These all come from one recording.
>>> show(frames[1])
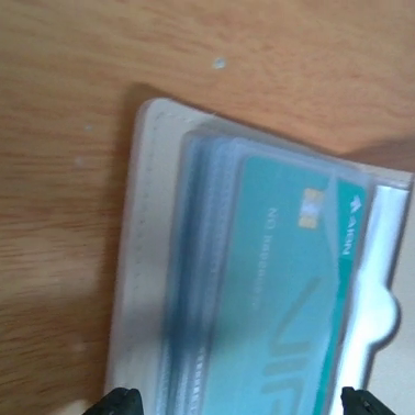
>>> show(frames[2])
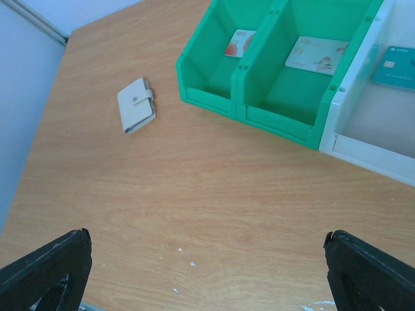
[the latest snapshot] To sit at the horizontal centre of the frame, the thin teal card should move left.
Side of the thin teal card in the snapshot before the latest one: right.
